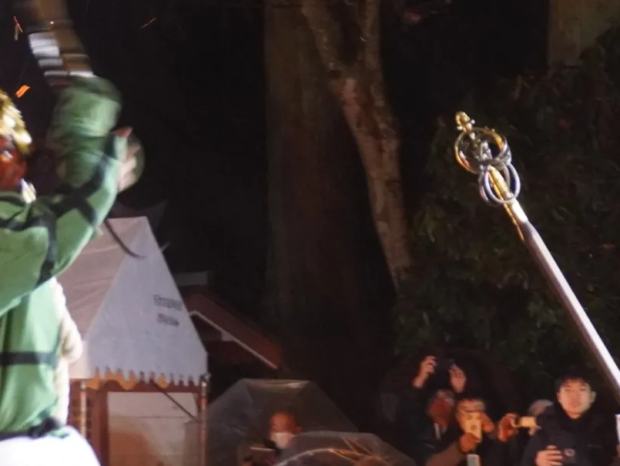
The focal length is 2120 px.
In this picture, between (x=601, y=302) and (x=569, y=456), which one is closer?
(x=569, y=456)

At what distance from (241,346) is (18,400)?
44.4 ft

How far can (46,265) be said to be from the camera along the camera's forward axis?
5.12m

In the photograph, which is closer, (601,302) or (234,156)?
(601,302)

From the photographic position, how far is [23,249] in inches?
199

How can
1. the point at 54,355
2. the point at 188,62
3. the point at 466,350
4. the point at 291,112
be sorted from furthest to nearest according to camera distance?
the point at 188,62 > the point at 291,112 > the point at 466,350 > the point at 54,355

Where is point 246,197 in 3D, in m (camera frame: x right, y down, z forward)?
(-0.76, -0.42, 25.23)

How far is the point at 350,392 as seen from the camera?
1944cm

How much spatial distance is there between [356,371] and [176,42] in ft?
19.6

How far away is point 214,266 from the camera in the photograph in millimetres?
24881

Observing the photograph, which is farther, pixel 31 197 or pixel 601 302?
pixel 601 302

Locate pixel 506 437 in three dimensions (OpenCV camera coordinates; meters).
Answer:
(1.07, 1.12, 11.53)

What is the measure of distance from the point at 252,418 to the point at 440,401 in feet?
12.0

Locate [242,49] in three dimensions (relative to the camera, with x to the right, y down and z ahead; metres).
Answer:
(-0.77, -2.09, 24.51)

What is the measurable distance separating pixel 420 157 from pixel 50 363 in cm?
1606

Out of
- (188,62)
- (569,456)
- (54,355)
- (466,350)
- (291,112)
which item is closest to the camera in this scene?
(54,355)

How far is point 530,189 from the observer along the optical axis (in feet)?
46.5

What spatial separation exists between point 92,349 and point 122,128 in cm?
732

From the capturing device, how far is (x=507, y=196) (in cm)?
634

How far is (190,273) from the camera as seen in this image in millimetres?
22942

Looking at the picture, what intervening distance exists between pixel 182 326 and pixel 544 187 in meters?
2.56

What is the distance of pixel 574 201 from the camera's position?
549 inches

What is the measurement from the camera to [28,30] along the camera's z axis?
5.45 metres
